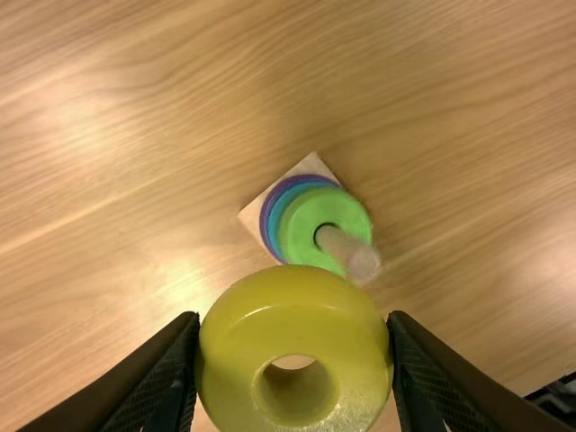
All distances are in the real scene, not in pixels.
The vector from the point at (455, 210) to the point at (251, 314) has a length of 300 millimeters.
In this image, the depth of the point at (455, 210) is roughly 328 millimeters.
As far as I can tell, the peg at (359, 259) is 130 millimeters from the camera.
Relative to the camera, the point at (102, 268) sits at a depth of 302 millimeters.
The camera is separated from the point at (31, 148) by 288 millimeters.
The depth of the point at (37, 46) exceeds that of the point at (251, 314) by 204 millimeters.
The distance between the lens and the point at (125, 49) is 288 millimeters.
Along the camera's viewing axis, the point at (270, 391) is 87 millimeters out.
